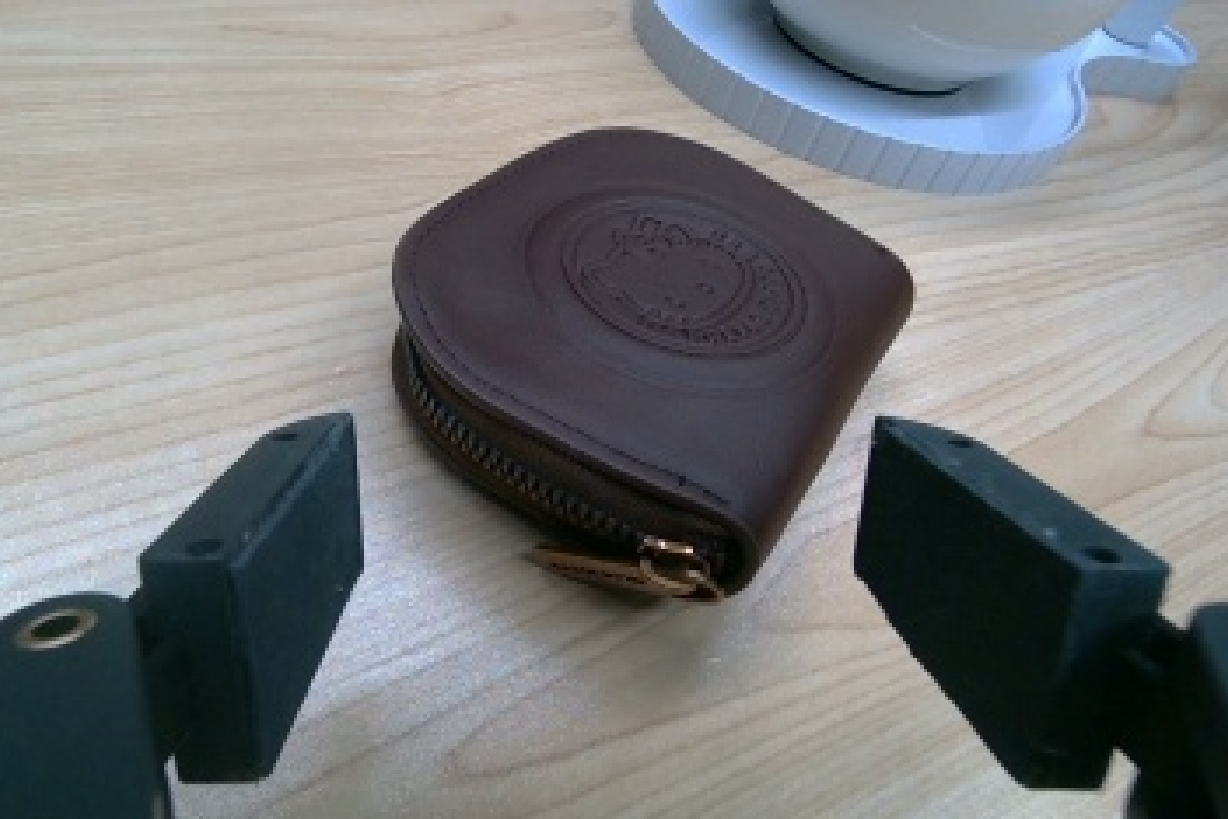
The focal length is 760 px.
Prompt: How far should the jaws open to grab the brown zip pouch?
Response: 8.4 centimetres or so.

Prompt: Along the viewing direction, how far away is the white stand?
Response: That's 24.3 centimetres.

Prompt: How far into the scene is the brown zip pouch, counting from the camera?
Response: About 14.0 centimetres from the camera.

